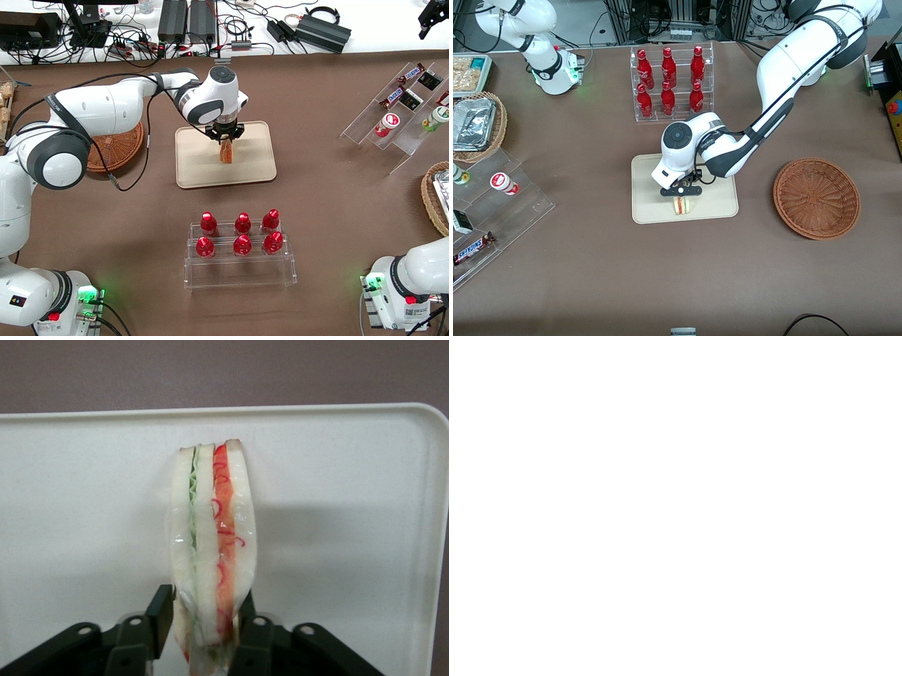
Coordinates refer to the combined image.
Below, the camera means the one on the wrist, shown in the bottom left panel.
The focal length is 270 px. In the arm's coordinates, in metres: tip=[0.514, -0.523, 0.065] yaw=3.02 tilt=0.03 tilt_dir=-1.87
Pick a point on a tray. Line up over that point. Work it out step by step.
Tray: at (84, 515)
Going straight down, the gripper lands at: (206, 598)
Error right in the image ≈ -0.099 m
Error up in the image ≈ 0.043 m
Image right, in the arm's axes = (cos(yaw), sin(yaw)) = (cos(3.02), sin(3.02)) = (-0.993, 0.121)
Image up, in the arm's axes = (-sin(yaw), cos(yaw)) = (-0.121, -0.993)
Move = error right * image right + error up * image up = -0.099 * (-0.993, 0.121) + 0.043 * (-0.121, -0.993) = (0.093, -0.055) m
New position = tip + move = (0.514, -0.523) + (0.093, -0.055) = (0.607, -0.578) m
Distance to move = sqrt(0.093^2 + (-0.055)^2) = 0.108 m
Lined up already (within 0.02 m)? 0.108 >= 0.02, so no
